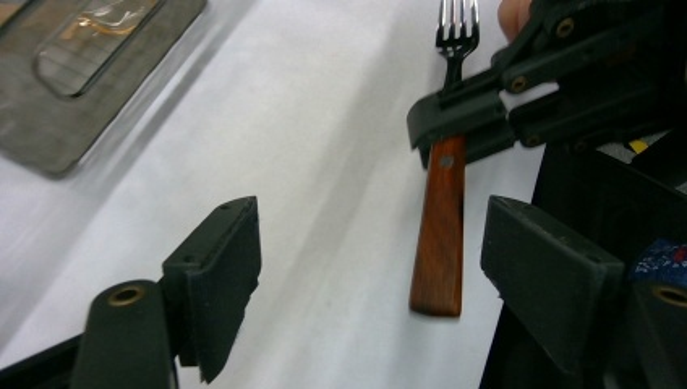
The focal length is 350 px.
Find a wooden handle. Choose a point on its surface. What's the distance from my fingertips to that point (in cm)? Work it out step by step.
Where the fingertips would meet: pixel (373, 218), depth: about 11.4 cm
Wooden handle: pixel (438, 273), depth: about 11.9 cm
Forward = object depth - fingertip depth = 11.9 - 11.4 = 0.5 cm
Right of the fingertips: about 2.3 cm
Down from the fingertips: about 1.9 cm
Total distance = sqrt(forward^2 + right^2 + down^2) = sqrt(0.5^2 + 2.3^2 + 1.9^2) = 3.0 cm
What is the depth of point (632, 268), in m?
0.242
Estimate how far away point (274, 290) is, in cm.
18.4
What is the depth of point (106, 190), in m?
0.189
